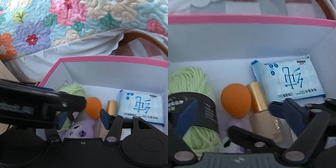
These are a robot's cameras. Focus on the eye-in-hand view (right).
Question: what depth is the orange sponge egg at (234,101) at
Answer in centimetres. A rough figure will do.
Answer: Roughly 25 centimetres.

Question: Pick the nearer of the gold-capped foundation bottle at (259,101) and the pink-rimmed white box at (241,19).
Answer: The pink-rimmed white box.

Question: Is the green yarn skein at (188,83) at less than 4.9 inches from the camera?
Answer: No.

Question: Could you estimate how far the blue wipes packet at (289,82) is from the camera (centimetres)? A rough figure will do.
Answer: Roughly 31 centimetres.

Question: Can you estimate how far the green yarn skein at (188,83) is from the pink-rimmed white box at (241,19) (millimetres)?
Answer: Roughly 102 millimetres.

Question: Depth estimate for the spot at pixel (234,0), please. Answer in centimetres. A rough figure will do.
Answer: Roughly 33 centimetres.

